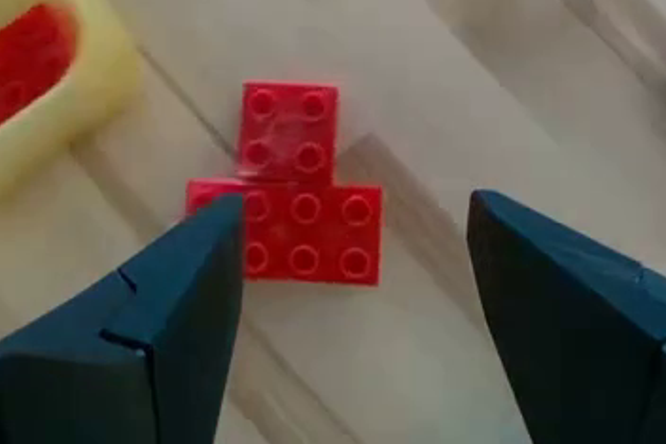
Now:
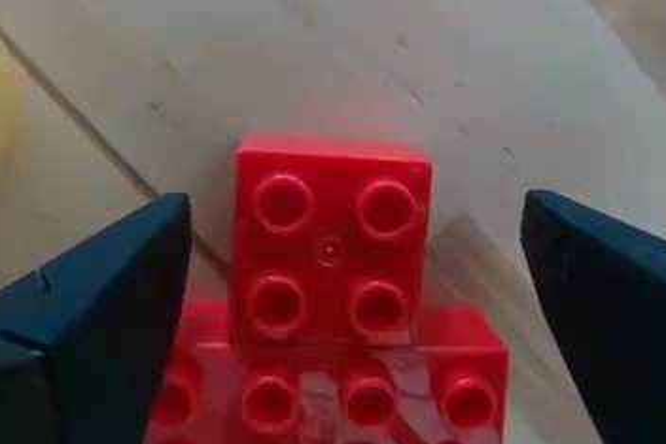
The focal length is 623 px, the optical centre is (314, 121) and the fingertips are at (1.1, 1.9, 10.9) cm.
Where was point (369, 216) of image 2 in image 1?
[306, 110]
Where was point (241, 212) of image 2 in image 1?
[243, 111]
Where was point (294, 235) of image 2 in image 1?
[268, 119]
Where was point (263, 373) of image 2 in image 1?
[251, 191]
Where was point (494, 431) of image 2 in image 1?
[373, 230]
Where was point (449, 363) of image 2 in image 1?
[347, 189]
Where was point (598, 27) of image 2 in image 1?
[441, 29]
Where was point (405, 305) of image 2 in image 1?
[323, 154]
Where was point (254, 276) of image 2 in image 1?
[247, 141]
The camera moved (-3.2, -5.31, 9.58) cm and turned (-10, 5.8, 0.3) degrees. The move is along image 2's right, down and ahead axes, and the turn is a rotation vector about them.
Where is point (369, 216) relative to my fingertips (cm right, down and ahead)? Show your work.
Same point in image 1: (306, 110)
Lens distortion: small
With the camera's turn undone = (306, 110) rotated by (10, -5.8, -0.3) degrees = (241, -1)
Disparity in y = -1 − 216 = -217 px
Pixels from centre = -1 − 121 = -122 px
Depth = (focal length × move down − pixels from centre × move ahead) ÷ disparity = (623 × (-5.31) − (-122) × 9.58) ÷ (-217) = (-3308.13 − (-1168.76)) ÷ (-217) = -2139.37 ÷ (-217) = 9.9 cm
Right of the camera = (x − centre x) × depth ÷ focal length = (369 − 314) × 9.9 ÷ 623 = 0.9 cm
Down from the camera = (y − centre y) × depth ÷ focal length = (216 − 121) × 9.9 ÷ 623 = 1.5 cm
Offset = (right, down, depth) − fingertips = (0.9, 1.5, 9.9) − (1.1, 1.9, 10.9) = (-0.2, -0.4, -1.0) cm
Is that point where the fingertips would close? yes
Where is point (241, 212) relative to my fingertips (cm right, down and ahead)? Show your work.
Same point in image 1: (243, 111)
Lens distortion: small
With the camera's turn undone = (243, 111) rotated by (10, -5.8, -0.3) degrees = (176, 0)
Disparity in y = 0 − 212 = -212 px
Pixels from centre = 0 − 121 = -121 px
Depth = (focal length × move down − pixels from centre × move ahead) ÷ disparity = (623 × (-5.31) − (-121) × 9.58) ÷ (-212) = (-3308.13 − (-1159.18)) ÷ (-212) = -2148.95 ÷ (-212) = 10.1 cm
Right of the camera = (x − centre x) × depth ÷ focal length = (241 − 314) × 10.1 ÷ 623 = -1.2 cm
Down from the camera = (y − centre y) × depth ÷ focal length = (212 − 121) × 10.1 ÷ 623 = 1.5 cm
Offset = (right, down, depth) − fingertips = (-1.2, 1.5, 10.1) − (1.1, 1.9, 10.9) = (-2.3, -0.4, -0.8) cm
Is that point where the fingertips would close? maybe
